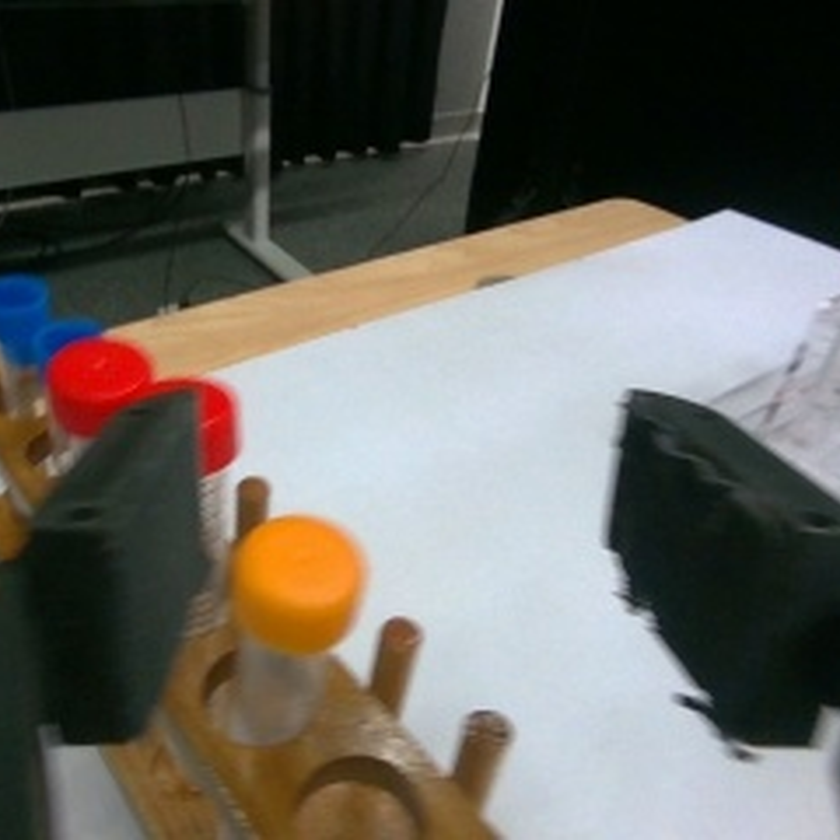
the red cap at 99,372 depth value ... 15.0 centimeters
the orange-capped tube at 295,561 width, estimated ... 1.7 centimeters
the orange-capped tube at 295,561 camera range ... 12.4 centimeters
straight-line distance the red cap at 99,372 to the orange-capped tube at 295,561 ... 5.8 centimeters
